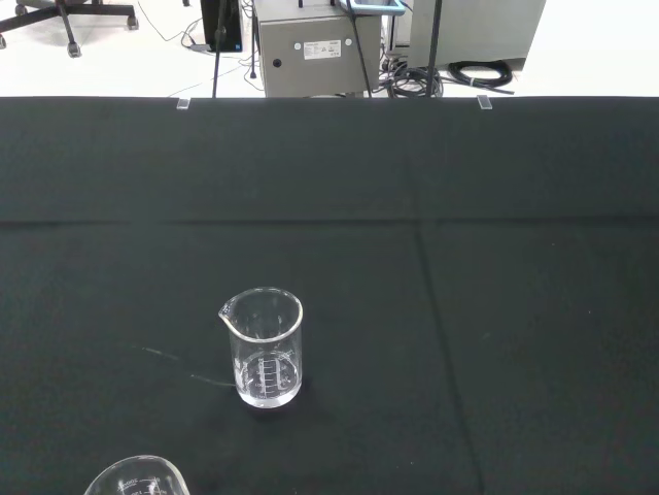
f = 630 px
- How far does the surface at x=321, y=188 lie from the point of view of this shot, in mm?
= 863
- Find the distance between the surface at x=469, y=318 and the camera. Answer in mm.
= 684
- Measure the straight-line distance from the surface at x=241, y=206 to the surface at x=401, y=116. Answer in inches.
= 13.4
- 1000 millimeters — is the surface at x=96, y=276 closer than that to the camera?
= yep
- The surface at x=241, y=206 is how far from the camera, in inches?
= 32.6
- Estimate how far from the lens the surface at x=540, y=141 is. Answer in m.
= 0.965
